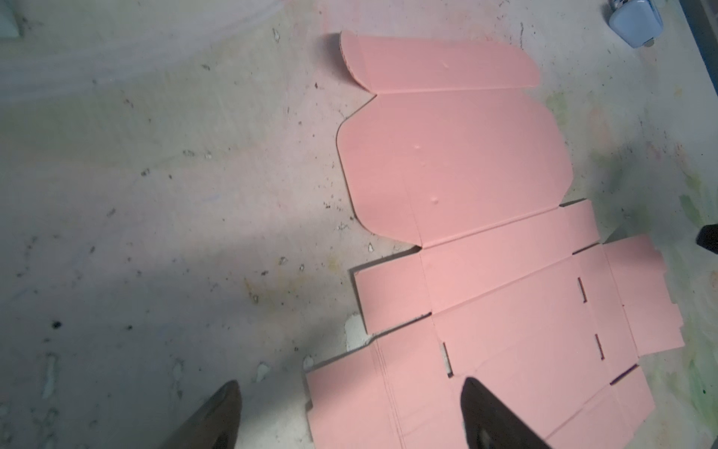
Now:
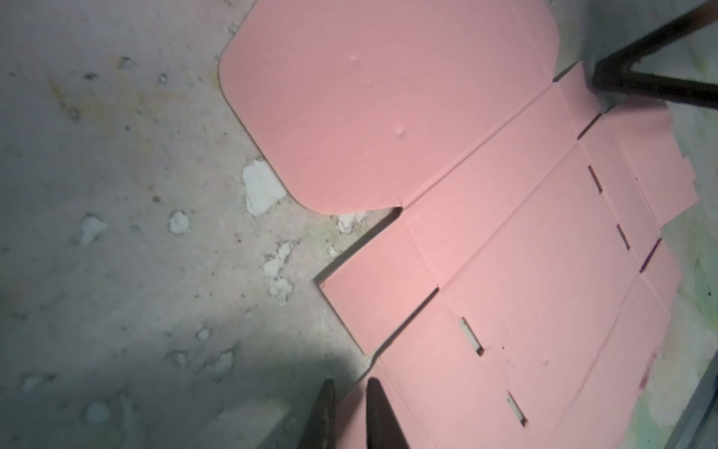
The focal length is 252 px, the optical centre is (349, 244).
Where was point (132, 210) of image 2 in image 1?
[284, 358]
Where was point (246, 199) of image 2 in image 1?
[347, 344]
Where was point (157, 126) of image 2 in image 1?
[299, 300]
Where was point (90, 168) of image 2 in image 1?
[263, 332]
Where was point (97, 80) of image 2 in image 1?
[269, 274]
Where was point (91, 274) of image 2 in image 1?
[261, 402]
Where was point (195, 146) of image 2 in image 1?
[319, 310]
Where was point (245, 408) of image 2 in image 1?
out of view
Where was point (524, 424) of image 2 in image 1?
out of view
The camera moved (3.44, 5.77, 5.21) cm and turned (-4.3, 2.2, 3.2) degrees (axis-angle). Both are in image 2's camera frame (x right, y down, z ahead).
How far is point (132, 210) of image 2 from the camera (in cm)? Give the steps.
In image 1: (284, 358)
Lens distortion: small, but non-square pixels can throw off triangulation
Estimated depth ≈ 8.2 cm
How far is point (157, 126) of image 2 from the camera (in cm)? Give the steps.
In image 1: (299, 300)
Lens distortion: small
With the camera's turn undone = (299, 300) rotated by (4.3, -2.2, -3.2) degrees = (292, 284)
Shift in y = 284 − 126 = 158 px
Pixels from centre = 284 − 244 = 40 px
Depth = (focal length × move down − pixels from centre × move ahead) / shift = (252 × 5.77 − 40 × 5.21) / 158 = (1454.04 − 208.4) / 158 = 1245.64 / 158 = 7.9 cm
